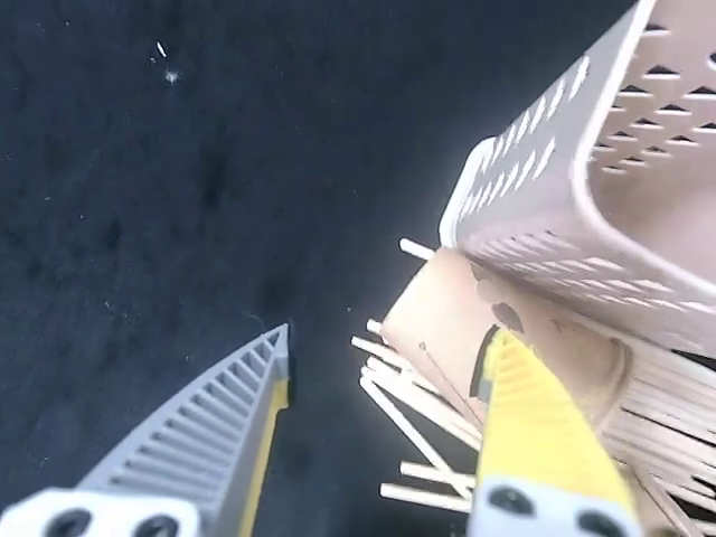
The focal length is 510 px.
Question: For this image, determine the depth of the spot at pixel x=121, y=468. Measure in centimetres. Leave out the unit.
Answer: 8.2

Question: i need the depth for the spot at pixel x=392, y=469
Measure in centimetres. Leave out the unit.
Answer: 27.0

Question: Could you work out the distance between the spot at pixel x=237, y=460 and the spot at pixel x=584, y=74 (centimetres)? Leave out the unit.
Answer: 14.7

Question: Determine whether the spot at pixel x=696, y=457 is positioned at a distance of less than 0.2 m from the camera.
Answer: no

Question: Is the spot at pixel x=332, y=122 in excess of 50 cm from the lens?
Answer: no

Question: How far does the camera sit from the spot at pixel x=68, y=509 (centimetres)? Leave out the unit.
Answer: 7.0

